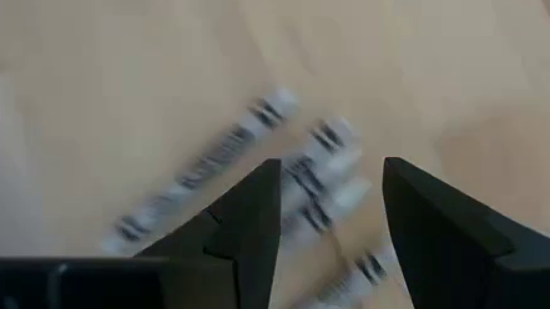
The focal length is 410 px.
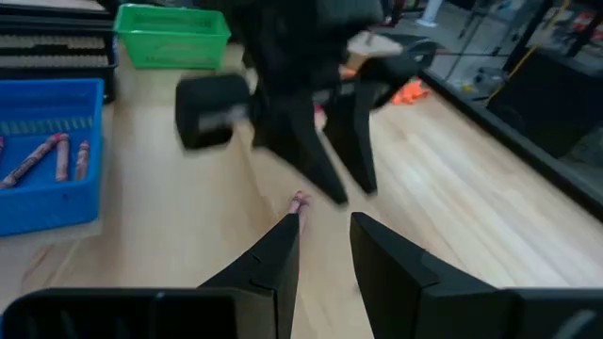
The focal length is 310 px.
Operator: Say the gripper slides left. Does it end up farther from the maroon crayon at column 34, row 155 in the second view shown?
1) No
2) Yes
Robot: 1)
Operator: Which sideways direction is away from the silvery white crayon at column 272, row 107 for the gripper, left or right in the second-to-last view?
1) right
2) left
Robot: 1)
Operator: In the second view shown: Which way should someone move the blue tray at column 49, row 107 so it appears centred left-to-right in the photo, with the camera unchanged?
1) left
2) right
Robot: 2)
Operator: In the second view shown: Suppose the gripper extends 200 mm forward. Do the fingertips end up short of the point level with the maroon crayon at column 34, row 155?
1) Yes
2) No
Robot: 2)
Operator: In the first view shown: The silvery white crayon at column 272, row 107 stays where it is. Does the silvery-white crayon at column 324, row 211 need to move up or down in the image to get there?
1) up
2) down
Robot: 1)
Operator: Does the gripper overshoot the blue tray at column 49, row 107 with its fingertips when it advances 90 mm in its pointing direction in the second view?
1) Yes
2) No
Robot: 2)
